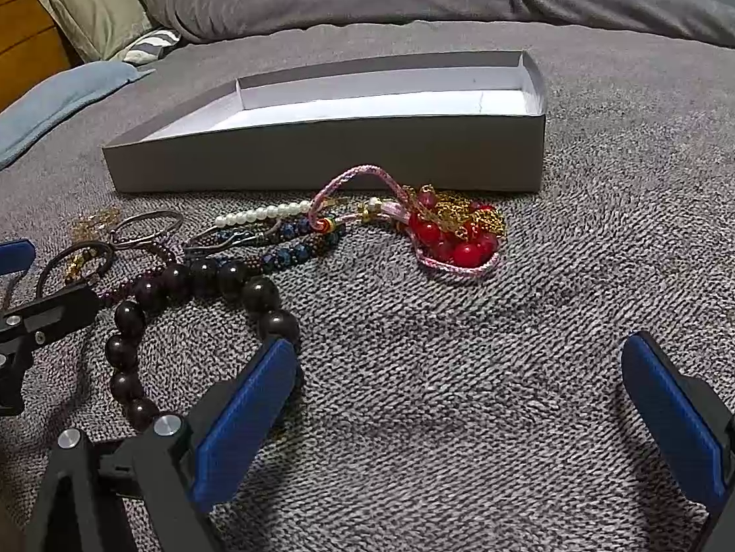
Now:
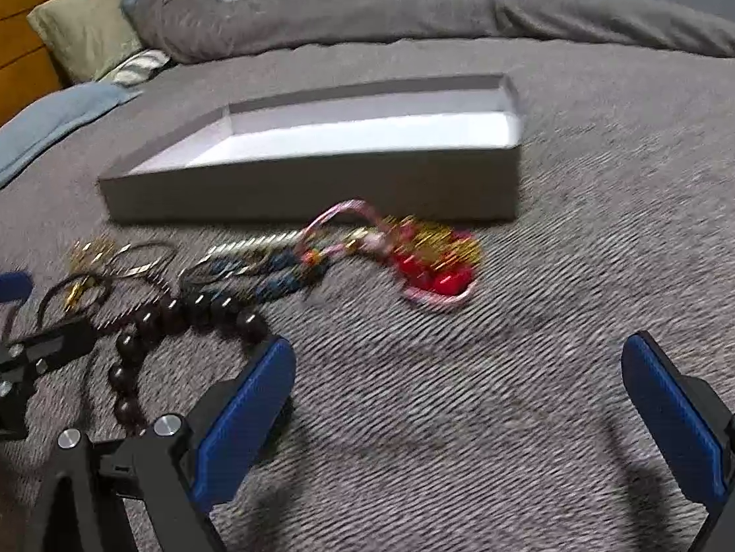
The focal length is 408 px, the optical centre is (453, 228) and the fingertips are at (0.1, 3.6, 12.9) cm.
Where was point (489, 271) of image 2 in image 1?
[512, 242]
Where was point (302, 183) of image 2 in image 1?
[315, 150]
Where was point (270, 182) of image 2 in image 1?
[282, 149]
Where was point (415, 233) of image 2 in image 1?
[433, 202]
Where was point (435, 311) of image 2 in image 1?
[455, 282]
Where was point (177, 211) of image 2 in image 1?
[184, 181]
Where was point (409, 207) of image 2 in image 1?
[427, 177]
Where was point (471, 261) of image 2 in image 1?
[493, 232]
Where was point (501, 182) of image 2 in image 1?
[525, 153]
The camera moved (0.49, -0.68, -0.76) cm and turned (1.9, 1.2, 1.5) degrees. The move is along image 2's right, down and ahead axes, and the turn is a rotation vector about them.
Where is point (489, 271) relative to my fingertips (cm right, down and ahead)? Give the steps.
Same point in image 1: (512, 242)
Lens distortion: small
With the camera's turn undone = (512, 242) rotated by (-1.9, -1.2, -1.5) degrees = (504, 254)
Parallax in y = 254 - 271 = -17 px
Pixels from centre = 254 - 228 = 26 px
Depth = (focal length × move down - pixels from centre × move ahead) / parallax = (408 × (-0.68) - 26 × (-0.76)) / (-17) = (-277.44 - (-19.76)) / (-17) = -257.68 / (-17) = 15.2 cm
Right of the camera = (x - centre x) × depth / focal length = (489 - 453) × 15.2 / 408 = 1.3 cm
Down from the camera = (y - centre y) × depth / focal length = (271 - 228) × 15.2 / 408 = 1.6 cm
Offset = (right, down, depth) - fingertips = (1.3, 1.6, 15.2) - (0.1, 3.6, 12.9) = (1.2, -2.0, 2.3) cm
Would the fingertips close on that exact spot? no
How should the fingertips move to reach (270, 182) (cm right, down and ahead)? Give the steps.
Same point in image 1: (282, 149)
Lens distortion: too large to triangulate
Depth by eye ≈ 19.2 cm
Right of the camera ≈ -9.3 cm
Down from the camera ≈ -2.3 cm
Offset = (right, down, depth) - fingertips = (-9.3, -2.3, 19.2) - (0.1, 3.6, 12.9) = (-9.4, -5.9, 6.3) cm
Would the fingertips close on that exact spot? no
